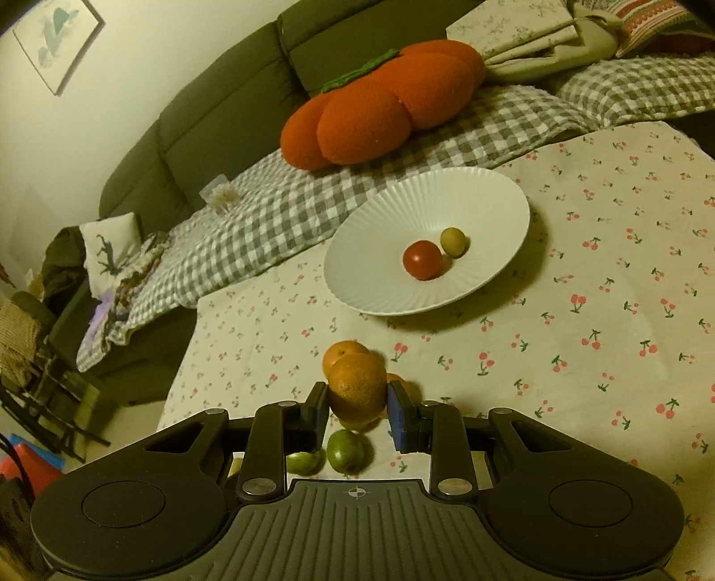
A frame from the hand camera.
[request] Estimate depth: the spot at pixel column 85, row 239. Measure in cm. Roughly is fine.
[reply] 106 centimeters
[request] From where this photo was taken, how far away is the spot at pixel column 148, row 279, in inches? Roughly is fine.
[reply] 32 inches
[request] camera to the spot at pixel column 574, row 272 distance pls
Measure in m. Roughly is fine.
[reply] 0.22 meters
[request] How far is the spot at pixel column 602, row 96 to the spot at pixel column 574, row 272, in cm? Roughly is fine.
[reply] 31 centimeters
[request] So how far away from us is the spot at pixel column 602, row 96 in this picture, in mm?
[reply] 290 millimeters
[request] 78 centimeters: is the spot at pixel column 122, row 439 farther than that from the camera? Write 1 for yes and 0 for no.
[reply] 1
